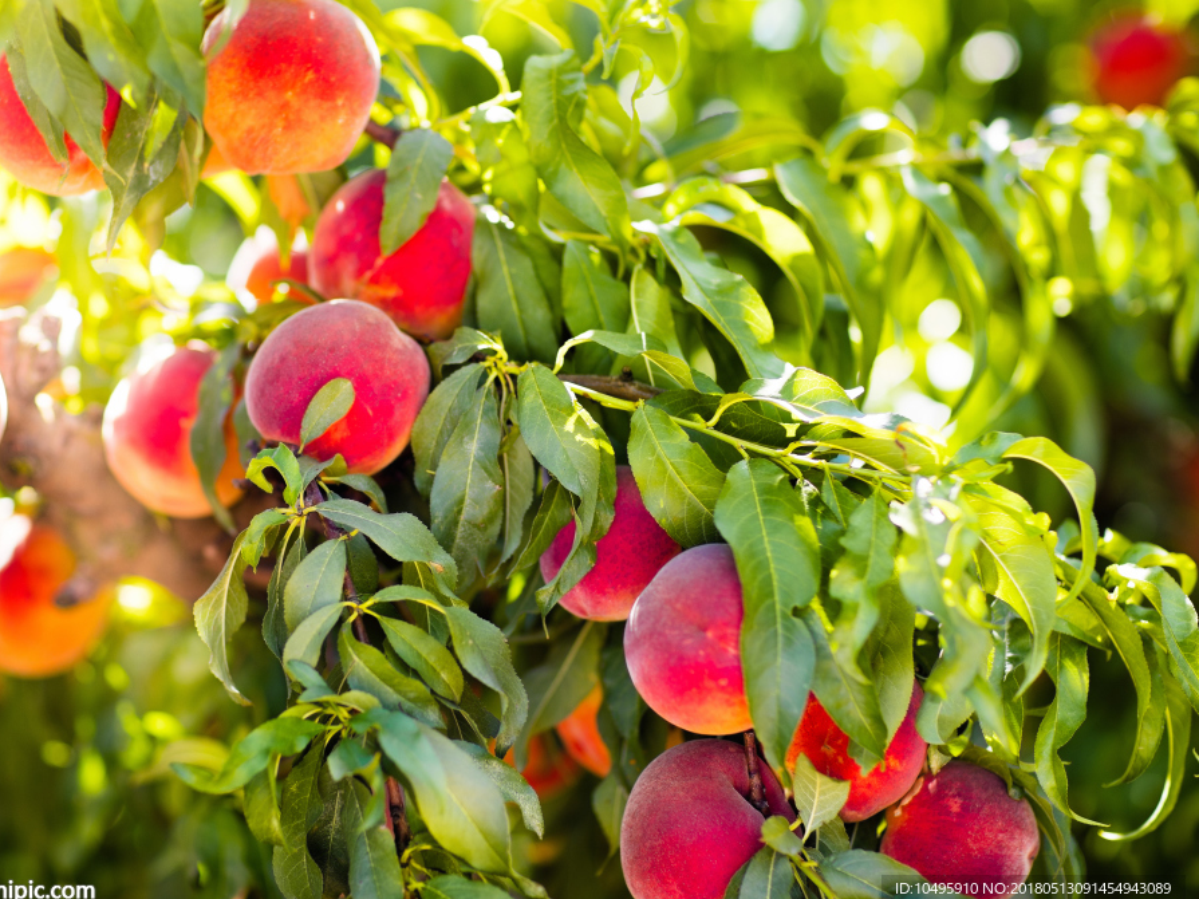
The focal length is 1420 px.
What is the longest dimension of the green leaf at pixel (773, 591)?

About 0.100 m, I think.

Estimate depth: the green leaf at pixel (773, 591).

It's 0.481 m away.

